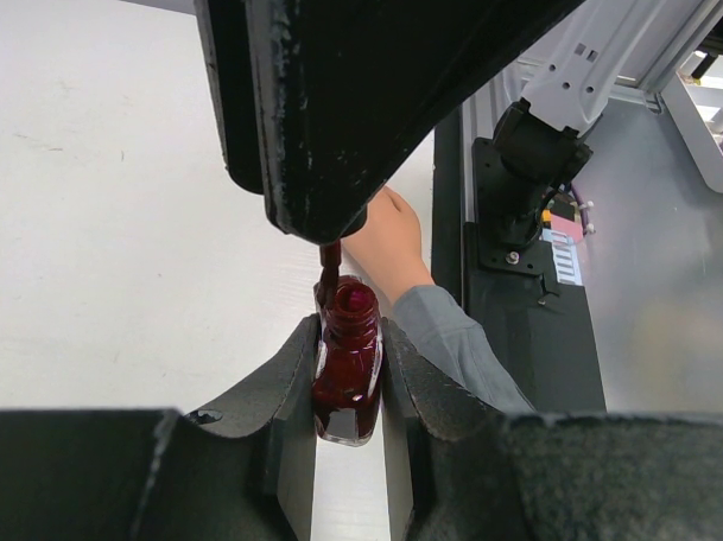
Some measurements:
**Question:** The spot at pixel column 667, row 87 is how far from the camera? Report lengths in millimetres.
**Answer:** 705 mm

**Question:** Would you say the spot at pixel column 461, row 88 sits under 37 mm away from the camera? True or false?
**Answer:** False

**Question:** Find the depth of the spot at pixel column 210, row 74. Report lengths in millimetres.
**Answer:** 76 mm

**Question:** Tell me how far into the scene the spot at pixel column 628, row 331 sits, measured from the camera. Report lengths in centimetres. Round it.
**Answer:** 48 cm

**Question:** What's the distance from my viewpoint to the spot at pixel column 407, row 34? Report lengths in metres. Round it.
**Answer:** 0.06 m

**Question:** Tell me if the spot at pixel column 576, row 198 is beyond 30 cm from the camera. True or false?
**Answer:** True

